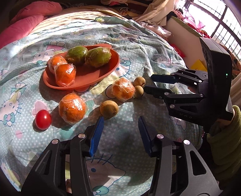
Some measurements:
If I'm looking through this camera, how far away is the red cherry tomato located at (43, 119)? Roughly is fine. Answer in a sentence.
The red cherry tomato located at (43, 119) sits about 9 centimetres away.
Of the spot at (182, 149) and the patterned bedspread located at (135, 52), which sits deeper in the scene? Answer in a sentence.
The patterned bedspread located at (135, 52) is the more distant one.
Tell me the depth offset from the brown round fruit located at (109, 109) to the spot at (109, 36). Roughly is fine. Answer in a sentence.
The spot at (109, 36) is farther by 14 centimetres.
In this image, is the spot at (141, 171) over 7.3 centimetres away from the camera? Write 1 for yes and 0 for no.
1
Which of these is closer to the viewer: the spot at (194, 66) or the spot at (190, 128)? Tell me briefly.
Going with the spot at (190, 128).
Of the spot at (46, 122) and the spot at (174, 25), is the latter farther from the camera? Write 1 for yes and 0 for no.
1
